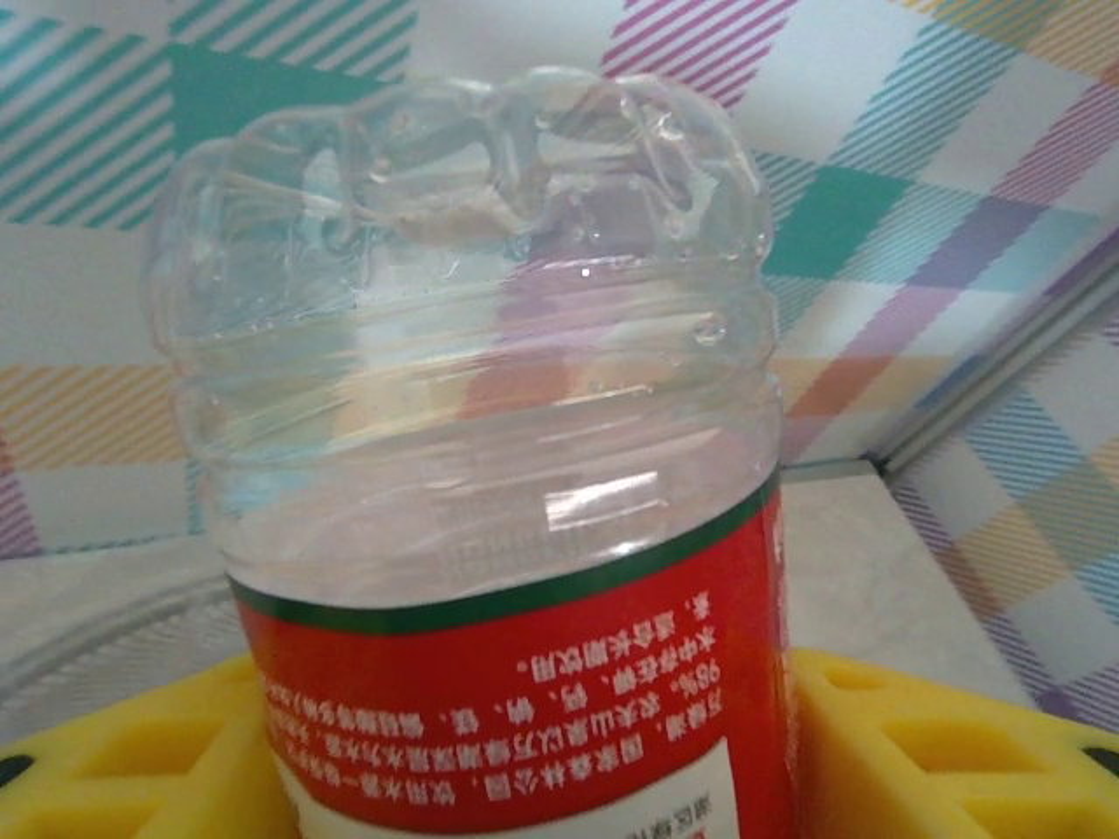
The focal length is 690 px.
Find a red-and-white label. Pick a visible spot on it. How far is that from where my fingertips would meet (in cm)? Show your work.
Where the fingertips would meet: at (555, 681), depth: about 9.3 cm
Red-and-white label: at (530, 712), depth: about 5.3 cm
Ahead = object depth - fingertip depth = 5.3 - 9.3 = -4.0 cm
Right of the fingertips: about -0.2 cm
Down from the fingertips: about -1.3 cm
Straight-line distance = sqrt(ahead^2 + right^2 + down^2) = sqrt((-4.0)^2 + (-0.2)^2 + (-1.3)^2) = 4.2 cm
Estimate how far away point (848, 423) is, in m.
0.753
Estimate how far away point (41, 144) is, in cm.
26.3
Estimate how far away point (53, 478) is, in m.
0.404
